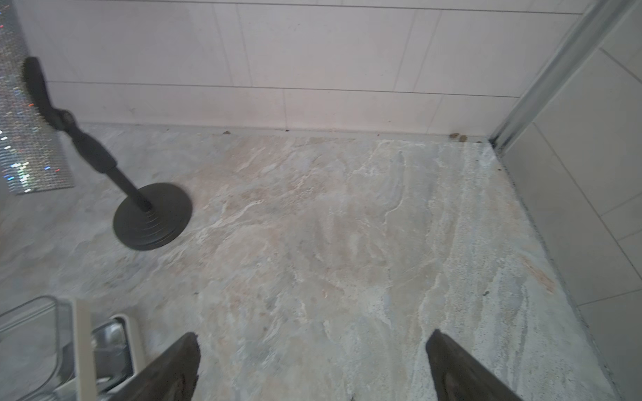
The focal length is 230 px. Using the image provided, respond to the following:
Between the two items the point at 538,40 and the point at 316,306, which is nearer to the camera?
the point at 316,306

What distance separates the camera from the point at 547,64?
40.0 cm

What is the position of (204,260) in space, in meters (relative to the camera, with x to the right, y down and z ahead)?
(-0.176, 0.084, 0.343)

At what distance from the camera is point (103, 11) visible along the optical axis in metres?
0.340

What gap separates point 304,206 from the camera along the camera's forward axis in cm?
40.2

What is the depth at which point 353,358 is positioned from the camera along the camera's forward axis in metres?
0.279

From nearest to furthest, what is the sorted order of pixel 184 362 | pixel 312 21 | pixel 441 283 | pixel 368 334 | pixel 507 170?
pixel 184 362 < pixel 368 334 < pixel 441 283 < pixel 312 21 < pixel 507 170

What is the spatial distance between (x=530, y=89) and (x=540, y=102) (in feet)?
0.108

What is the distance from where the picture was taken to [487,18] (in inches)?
14.43

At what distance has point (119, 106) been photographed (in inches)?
17.48

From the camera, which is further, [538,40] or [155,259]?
[538,40]

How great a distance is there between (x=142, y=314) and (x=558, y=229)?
61.2 centimetres

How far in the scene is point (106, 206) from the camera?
0.394 metres

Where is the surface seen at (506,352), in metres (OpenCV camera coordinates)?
(0.229, 0.175, 0.290)

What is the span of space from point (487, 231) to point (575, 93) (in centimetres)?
21.7

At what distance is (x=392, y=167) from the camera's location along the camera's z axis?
1.502ft

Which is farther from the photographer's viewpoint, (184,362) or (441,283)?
(441,283)

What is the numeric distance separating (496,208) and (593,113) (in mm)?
159

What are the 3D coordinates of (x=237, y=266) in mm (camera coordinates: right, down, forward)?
(-124, 91, 340)

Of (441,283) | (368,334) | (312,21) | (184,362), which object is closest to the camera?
(184,362)

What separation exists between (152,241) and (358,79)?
1.386 ft

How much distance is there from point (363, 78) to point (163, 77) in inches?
13.93

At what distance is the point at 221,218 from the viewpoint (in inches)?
15.16
